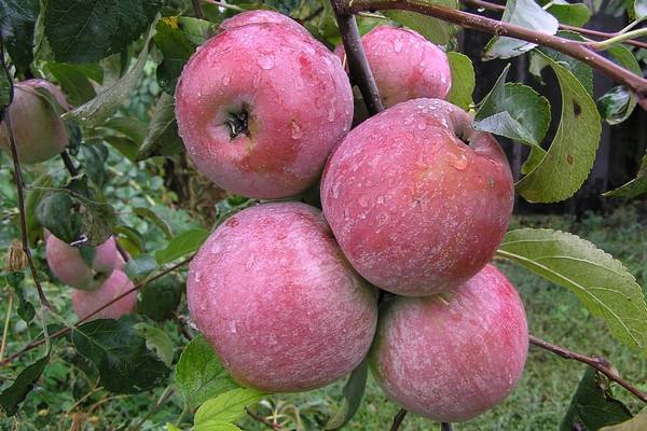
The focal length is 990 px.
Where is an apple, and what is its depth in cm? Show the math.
Position in the image: (418, 196)
Opposite edges: (408, 293), (429, 99)
Size in the image = √((429 - 408)² + (293 - 99)²) = 195 px
Physical size ≈ 7.5 cm
Depth = focal length · physical size / size in the image = 990 · 7.5 / 195 = 38.1 cm
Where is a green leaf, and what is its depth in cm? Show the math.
Position in the image: (565, 146)
Opposite edges: (549, 202), (582, 86)
Size in the image = √((582 - 549)² + (202 - 86)²) = 121 px
Physical size ≈ 4.9 cm
Depth = focal length · physical size / size in the image = 990 · 4.9 / 121 = 40.1 cm
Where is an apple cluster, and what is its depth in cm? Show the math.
Position in the image: (360, 227)
Opposite edges: (234, 17), (467, 418)
Size in the image = √((467 - 234)² + (418 - 17)²) = 464 px
Physical size ≈ 18.8 cm
Depth = focal length · physical size / size in the image = 990 · 18.8 / 464 = 40.1 cm
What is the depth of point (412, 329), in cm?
41.8
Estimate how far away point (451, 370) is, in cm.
41.4
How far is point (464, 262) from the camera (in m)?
0.383
